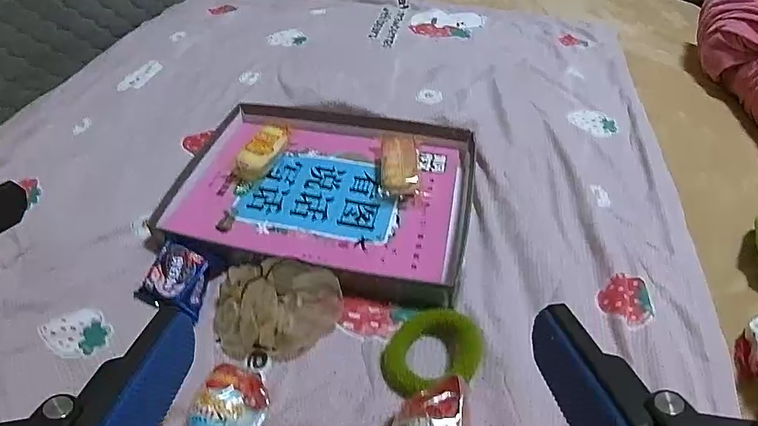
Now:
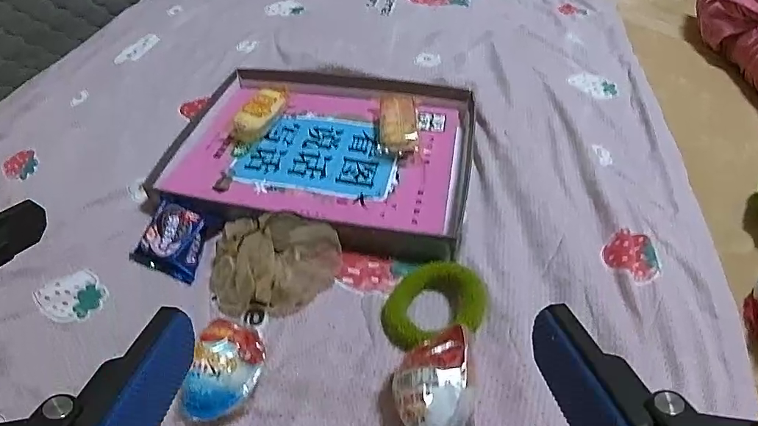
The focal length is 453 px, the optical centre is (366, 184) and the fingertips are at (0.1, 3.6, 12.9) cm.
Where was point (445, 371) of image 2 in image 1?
[441, 420]
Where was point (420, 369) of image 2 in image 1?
[417, 420]
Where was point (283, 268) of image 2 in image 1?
[286, 314]
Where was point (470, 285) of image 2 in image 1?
[466, 332]
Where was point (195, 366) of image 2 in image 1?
[201, 409]
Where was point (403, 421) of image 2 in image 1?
out of view
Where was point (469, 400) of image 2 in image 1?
out of view
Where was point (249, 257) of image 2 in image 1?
[253, 303]
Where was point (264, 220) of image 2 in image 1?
[267, 266]
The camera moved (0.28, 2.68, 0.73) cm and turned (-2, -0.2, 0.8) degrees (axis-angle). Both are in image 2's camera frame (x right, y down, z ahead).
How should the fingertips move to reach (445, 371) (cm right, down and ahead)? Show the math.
Match in image 1: (441, 420)
Lens distortion: too large to triangulate
Estimated depth ≈ 24.6 cm
Right of the camera ≈ 4.6 cm
Down from the camera ≈ 11.0 cm
From the fingertips = (right, down, depth) - fingertips = (4.6, 11.0, 24.6) - (0.1, 3.6, 12.9) = (4.5, 7.4, 11.7) cm
Between the fingers? no
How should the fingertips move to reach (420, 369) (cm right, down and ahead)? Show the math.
Match in image 1: (417, 420)
Lens distortion: too large to triangulate
Estimated depth ≈ 25.0 cm
Right of the camera ≈ 3.1 cm
Down from the camera ≈ 10.9 cm
From the fingertips = (right, down, depth) - fingertips = (3.1, 10.9, 25.0) - (0.1, 3.6, 12.9) = (3.0, 7.3, 12.1) cm
Between the fingers? no
